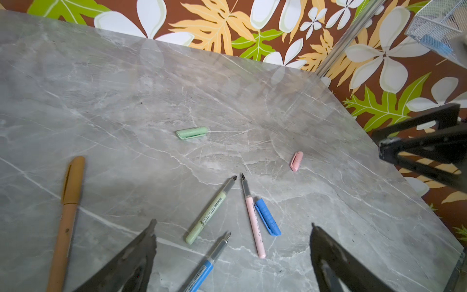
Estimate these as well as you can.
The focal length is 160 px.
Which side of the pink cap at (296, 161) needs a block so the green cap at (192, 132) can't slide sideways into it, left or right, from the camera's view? left
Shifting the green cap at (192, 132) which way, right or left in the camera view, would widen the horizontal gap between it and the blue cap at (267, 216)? left
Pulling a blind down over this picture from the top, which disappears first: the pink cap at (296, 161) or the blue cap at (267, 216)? the pink cap
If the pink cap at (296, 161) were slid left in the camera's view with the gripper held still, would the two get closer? yes
